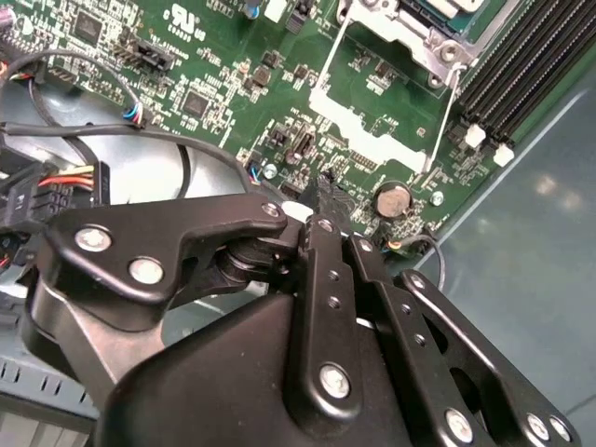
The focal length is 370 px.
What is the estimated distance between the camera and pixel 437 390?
71 millimetres

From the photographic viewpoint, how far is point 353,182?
21.6 cm

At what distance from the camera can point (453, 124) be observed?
0.198 metres

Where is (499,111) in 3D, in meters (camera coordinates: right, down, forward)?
(0.106, -0.058, 0.191)

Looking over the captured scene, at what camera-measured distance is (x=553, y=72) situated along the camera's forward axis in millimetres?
182

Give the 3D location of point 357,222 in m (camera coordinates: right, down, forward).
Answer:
(0.038, 0.000, 0.230)

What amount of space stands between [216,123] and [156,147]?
4.5cm

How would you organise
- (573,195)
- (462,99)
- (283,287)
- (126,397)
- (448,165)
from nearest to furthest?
(126,397) → (283,287) → (573,195) → (462,99) → (448,165)

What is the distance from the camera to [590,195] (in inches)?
6.27

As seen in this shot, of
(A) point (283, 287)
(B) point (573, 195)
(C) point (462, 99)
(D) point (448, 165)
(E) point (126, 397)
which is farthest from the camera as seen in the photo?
(D) point (448, 165)

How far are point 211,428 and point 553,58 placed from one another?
21.8 centimetres

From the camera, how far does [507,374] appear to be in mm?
93

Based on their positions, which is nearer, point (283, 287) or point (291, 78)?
point (283, 287)

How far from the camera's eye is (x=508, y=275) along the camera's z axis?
0.191 m

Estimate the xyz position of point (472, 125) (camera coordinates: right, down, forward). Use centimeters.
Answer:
(8.9, -4.9, 18.4)

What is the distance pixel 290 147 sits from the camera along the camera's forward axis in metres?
0.202

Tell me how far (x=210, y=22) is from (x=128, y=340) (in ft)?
0.517

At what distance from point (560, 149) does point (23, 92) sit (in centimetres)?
27.5

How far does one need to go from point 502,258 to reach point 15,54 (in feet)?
0.861

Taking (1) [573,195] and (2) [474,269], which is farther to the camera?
(2) [474,269]

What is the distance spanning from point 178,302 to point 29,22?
0.167m

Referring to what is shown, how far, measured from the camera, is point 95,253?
0.221ft

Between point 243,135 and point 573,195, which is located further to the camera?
point 243,135
